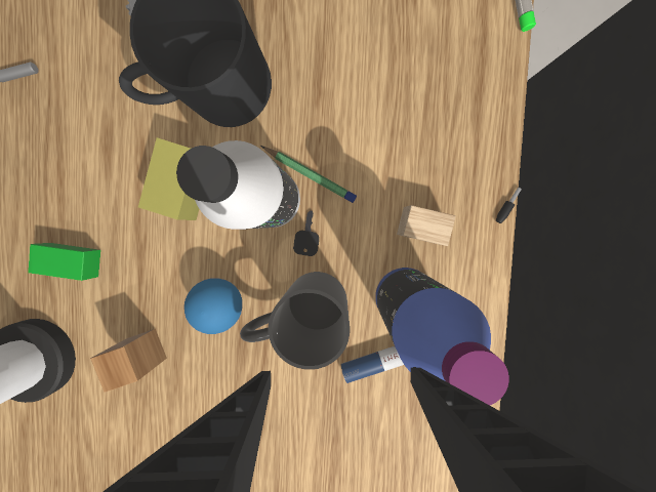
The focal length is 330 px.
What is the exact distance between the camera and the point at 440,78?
0.34 meters

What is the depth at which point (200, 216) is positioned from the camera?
1.181ft

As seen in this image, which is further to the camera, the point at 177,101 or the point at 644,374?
the point at 644,374

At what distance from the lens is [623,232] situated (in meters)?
0.50

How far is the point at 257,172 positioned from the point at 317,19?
23.1 cm

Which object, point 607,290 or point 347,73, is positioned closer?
point 347,73

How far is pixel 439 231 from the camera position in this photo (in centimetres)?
31.4

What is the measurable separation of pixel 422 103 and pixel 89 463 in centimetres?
55.6

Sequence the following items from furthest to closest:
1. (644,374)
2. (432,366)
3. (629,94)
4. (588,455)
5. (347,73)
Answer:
(588,455) > (629,94) > (644,374) > (347,73) > (432,366)

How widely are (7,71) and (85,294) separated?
24.9cm

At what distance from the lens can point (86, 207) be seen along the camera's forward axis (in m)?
0.36

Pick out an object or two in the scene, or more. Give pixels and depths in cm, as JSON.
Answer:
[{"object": "block", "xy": [426, 224], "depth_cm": 31.4}, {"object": "mug", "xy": [305, 323], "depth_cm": 36.0}, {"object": "pencil", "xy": [312, 174], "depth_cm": 34.4}, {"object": "key", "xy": [306, 239], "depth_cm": 35.4}, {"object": "ball", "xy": [213, 305], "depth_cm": 31.0}, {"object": "bottle", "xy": [441, 333], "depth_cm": 19.6}]

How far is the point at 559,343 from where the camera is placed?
0.63 metres

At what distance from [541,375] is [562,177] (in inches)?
16.01

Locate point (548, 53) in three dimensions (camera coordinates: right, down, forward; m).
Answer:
(0.800, -0.696, 1.187)

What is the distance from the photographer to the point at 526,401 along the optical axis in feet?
2.40

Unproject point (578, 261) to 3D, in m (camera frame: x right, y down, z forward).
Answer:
(0.454, 0.029, 0.593)

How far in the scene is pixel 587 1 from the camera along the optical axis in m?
1.17
